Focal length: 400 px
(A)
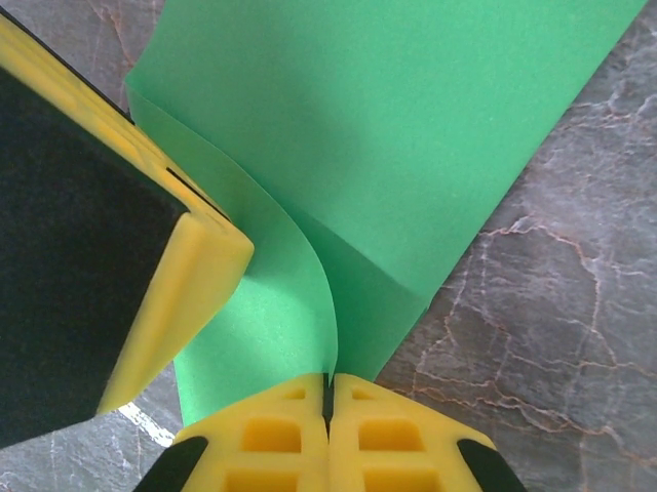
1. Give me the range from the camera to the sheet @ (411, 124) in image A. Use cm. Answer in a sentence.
That's 8.4 cm.
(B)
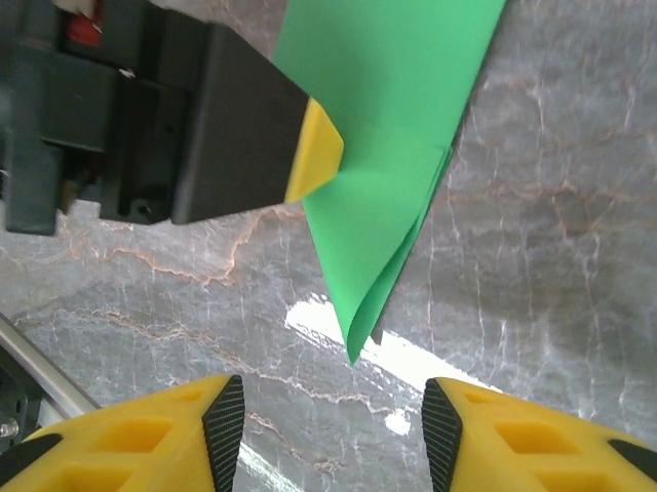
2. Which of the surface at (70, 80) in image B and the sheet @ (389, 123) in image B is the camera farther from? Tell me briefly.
Looks like the sheet @ (389, 123) in image B.
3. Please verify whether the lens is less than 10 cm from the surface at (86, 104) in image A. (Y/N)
Y
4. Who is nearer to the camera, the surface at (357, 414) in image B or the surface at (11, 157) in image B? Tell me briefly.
The surface at (11, 157) in image B.
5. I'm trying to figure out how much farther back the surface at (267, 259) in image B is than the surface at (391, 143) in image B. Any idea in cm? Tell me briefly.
3.4 cm behind.
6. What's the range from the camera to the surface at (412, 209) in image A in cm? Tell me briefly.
Approximately 8.5 cm.
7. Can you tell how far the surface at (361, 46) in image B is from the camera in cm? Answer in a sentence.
Its depth is about 16.2 cm.
